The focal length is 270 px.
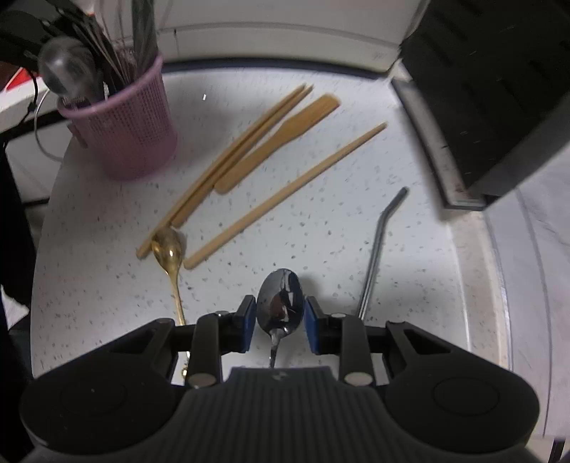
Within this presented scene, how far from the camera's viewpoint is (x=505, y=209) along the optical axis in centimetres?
17.9

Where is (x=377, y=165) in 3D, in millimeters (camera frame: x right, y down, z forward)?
(101, -81, 267)

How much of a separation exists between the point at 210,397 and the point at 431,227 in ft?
0.872

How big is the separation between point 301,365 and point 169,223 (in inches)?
6.41

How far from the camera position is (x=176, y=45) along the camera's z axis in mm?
241

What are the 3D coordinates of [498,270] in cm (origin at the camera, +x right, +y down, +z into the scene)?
(20.2, 2.8, 18.8)

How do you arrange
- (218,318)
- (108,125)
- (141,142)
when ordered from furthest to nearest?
(141,142), (108,125), (218,318)

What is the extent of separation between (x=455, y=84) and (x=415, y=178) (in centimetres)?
12.5

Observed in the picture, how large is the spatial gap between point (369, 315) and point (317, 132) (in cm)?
19.7

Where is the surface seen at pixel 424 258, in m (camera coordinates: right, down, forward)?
(0.138, 0.017, 0.234)

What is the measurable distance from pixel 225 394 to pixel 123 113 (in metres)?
0.190

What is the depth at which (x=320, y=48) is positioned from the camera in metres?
0.271

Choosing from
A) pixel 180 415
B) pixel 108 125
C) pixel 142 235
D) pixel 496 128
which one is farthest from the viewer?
pixel 142 235

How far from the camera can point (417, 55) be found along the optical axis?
193mm

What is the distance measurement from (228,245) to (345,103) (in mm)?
233

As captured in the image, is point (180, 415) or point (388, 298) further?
point (388, 298)

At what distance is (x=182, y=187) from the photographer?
23.5cm

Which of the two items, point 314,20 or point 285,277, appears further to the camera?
point 314,20

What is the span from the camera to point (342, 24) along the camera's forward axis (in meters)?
0.236

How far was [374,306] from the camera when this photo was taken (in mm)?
213

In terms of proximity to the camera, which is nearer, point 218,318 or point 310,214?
point 218,318

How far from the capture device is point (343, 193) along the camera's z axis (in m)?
0.249

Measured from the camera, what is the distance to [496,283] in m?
0.188
